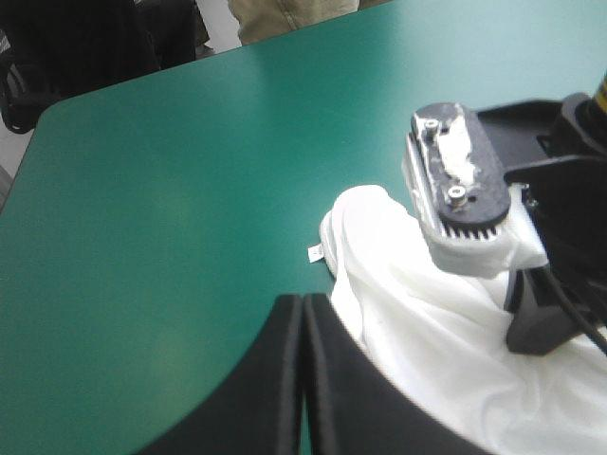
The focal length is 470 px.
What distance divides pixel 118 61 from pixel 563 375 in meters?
1.175

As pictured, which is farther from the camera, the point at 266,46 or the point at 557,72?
the point at 266,46

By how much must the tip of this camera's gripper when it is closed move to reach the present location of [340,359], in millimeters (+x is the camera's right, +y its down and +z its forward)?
(6, -4, -36)

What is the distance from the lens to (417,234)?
1.184ft

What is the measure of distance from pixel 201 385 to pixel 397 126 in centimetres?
30.3

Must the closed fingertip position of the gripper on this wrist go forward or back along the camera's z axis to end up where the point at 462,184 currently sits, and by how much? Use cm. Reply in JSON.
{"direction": "forward", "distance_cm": 5.8}

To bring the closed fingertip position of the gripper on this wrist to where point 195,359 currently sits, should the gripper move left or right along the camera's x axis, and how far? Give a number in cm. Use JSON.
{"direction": "left", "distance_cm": 7.6}

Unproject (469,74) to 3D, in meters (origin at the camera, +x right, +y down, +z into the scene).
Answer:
(0.183, -0.141, 0.511)

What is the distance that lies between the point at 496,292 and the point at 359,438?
0.280 meters

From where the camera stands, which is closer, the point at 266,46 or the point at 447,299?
the point at 447,299

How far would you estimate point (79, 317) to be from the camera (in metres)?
0.396

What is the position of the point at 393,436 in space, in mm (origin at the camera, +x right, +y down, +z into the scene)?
(12, 30, 62)

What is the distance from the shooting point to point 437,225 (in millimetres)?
177

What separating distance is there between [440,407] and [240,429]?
248 millimetres

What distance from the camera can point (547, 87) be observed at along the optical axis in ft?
1.518

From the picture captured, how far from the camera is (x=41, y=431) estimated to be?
32.9 cm

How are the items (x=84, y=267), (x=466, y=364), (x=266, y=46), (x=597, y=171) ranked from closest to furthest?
1. (x=597, y=171)
2. (x=466, y=364)
3. (x=84, y=267)
4. (x=266, y=46)

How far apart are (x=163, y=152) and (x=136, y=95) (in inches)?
6.80

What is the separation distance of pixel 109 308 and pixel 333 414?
37.1 centimetres

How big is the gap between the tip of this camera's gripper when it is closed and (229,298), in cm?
26.2

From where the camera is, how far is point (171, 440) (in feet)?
0.201

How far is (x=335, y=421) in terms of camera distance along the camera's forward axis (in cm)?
6.6

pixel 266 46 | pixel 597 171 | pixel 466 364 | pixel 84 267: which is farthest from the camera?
pixel 266 46

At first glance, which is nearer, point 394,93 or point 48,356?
point 48,356

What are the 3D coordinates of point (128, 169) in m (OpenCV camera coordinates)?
(-0.196, -0.040, 0.539)

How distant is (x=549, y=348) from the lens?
0.271m

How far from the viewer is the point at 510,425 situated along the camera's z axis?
26.3cm
